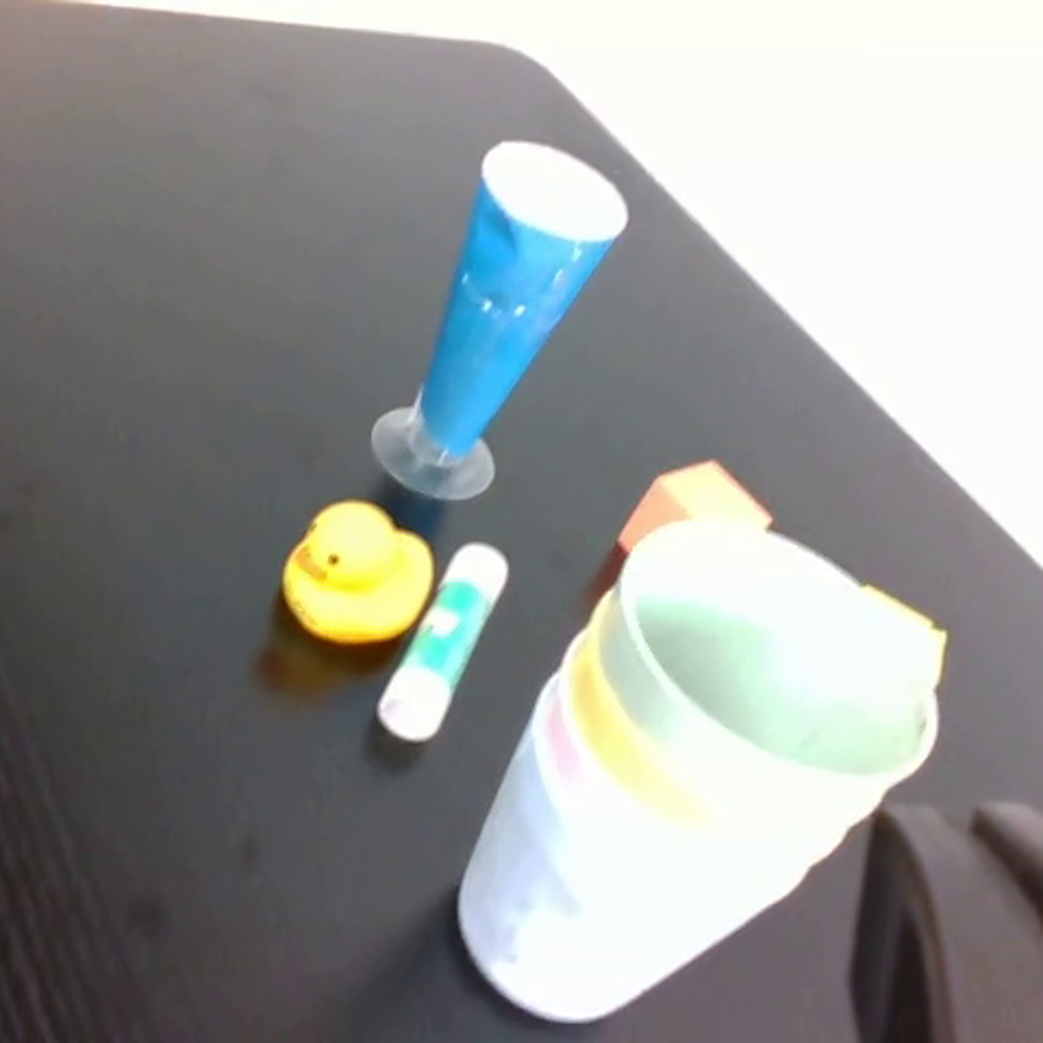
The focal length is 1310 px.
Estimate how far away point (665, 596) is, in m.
0.317
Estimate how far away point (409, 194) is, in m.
0.669
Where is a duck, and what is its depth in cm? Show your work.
Location: (357, 576)
Edge pixels: (303, 541), (414, 618)
Size in the image = √((414 − 303)² + (618 − 541)²) = 135 px
Physical size ≈ 4.6 cm
Depth = focal length × physical size ÷ size in the image = 1310 × 4.6 ÷ 135 = 44.6 cm
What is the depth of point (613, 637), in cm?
28.2
